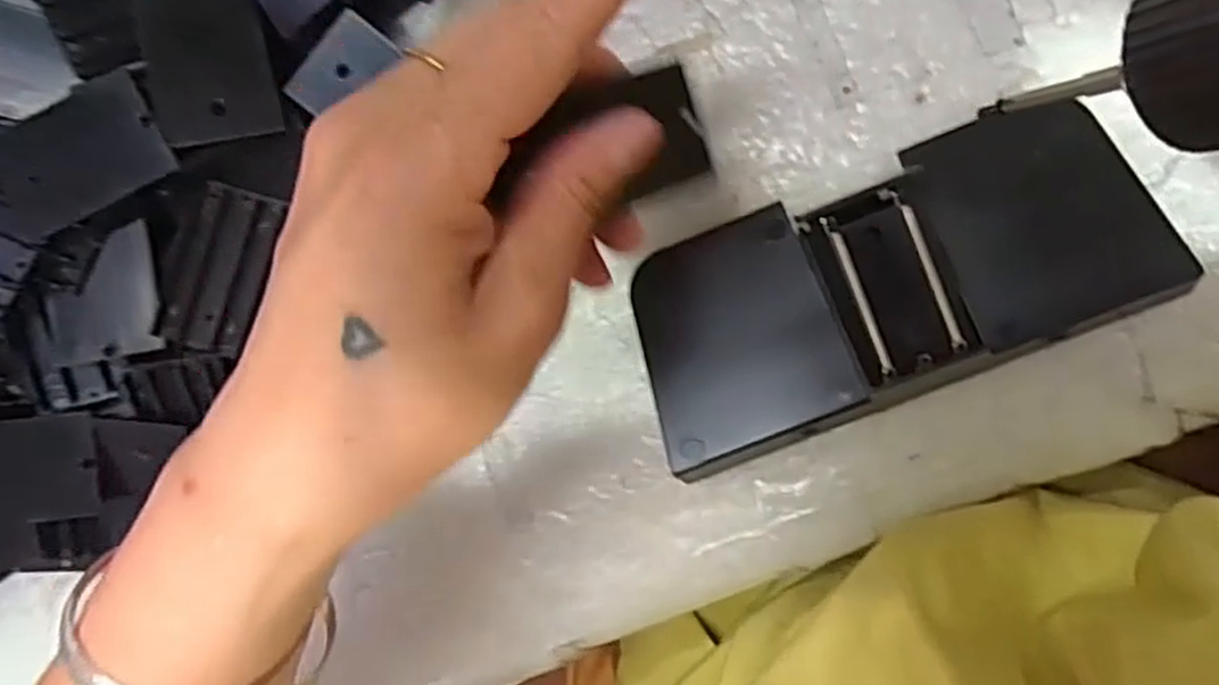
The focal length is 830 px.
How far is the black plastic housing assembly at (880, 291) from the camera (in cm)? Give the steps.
Edges: (647, 369), (1144, 183)
True size ≈ 16.5 cm
Size in pixels = √((1144 − 647)² + (369 − 183)²) = 531 px
Distance = focal length × true size / size in pixels = 830 × 16.5 / 531 = 25.8 cm
